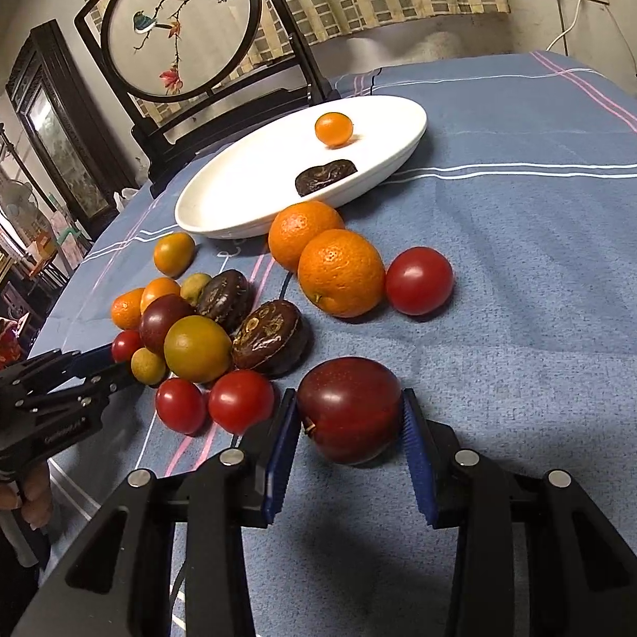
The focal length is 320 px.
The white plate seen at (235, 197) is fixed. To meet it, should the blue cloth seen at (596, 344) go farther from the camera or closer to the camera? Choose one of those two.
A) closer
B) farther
B
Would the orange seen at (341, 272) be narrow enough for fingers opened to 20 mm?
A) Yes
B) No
B
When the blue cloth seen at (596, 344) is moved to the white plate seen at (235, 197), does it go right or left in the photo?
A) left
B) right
A
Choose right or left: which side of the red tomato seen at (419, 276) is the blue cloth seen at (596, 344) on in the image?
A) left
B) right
B
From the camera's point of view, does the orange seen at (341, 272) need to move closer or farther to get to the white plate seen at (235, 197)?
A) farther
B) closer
A
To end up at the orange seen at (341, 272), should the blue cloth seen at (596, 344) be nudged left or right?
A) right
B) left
B
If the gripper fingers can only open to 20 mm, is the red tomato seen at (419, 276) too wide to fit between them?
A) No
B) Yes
B
